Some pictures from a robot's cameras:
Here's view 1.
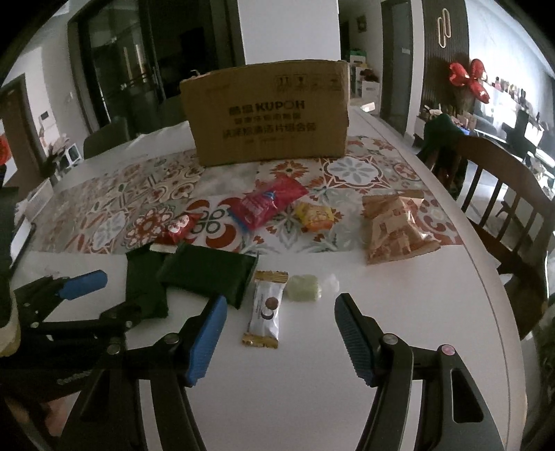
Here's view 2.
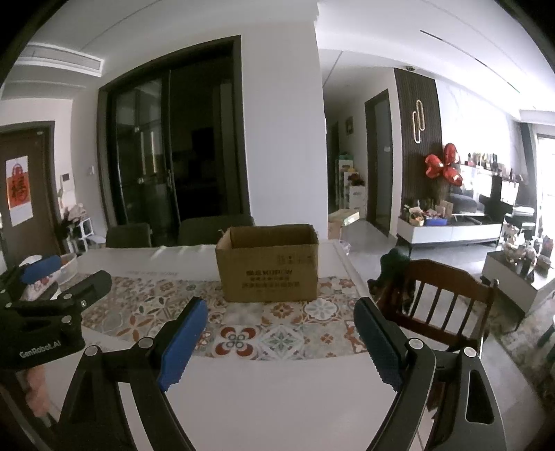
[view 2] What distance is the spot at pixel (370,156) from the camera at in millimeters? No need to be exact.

I'd say 3191 millimetres.

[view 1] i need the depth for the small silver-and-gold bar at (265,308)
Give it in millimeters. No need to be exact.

Estimated at 146 millimetres.

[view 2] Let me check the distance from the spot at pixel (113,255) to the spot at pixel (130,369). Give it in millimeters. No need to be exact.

About 1129 millimetres apart.

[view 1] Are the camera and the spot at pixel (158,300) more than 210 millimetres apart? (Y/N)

N.

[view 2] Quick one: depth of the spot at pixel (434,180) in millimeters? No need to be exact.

Roughly 2132 millimetres.

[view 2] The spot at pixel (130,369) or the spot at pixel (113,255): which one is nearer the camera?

The spot at pixel (130,369) is closer.

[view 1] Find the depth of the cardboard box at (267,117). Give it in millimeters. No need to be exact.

It's roughly 259 millimetres from the lens.

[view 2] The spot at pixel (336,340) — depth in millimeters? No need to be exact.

379 millimetres.

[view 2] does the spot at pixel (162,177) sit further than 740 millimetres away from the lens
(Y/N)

Y.

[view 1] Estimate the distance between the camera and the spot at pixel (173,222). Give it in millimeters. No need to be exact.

Depth: 205 millimetres.

